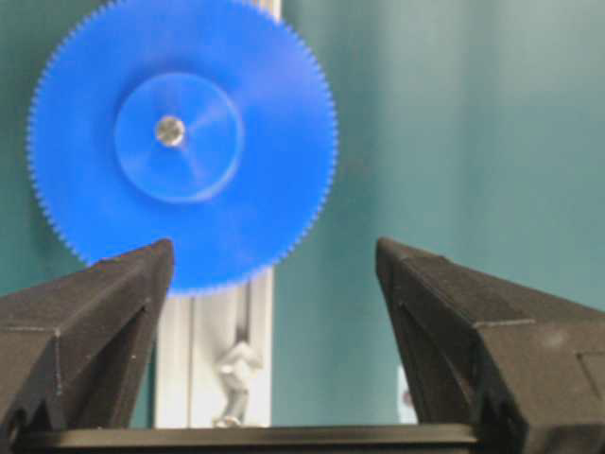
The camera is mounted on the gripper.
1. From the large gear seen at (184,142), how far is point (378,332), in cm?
15.4 cm
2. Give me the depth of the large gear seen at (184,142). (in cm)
29.1 cm
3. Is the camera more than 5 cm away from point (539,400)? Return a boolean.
True
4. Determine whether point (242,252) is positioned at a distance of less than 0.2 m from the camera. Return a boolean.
False
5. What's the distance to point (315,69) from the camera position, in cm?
30.4 cm
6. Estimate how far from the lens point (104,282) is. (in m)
0.125 m
